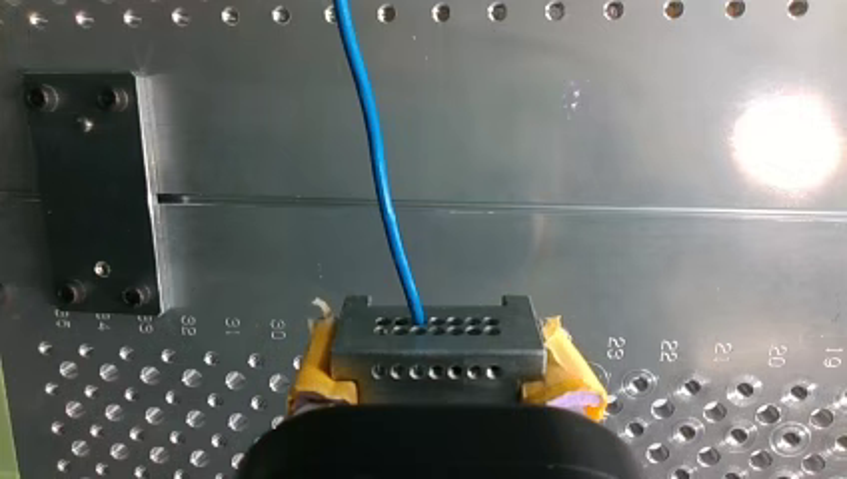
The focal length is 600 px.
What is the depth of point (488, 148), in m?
0.227
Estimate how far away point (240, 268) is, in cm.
25.2
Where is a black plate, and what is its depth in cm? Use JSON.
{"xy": [94, 188], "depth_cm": 24.8}
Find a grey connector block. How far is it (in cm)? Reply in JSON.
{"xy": [436, 338], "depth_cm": 11.9}
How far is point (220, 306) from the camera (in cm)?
25.8
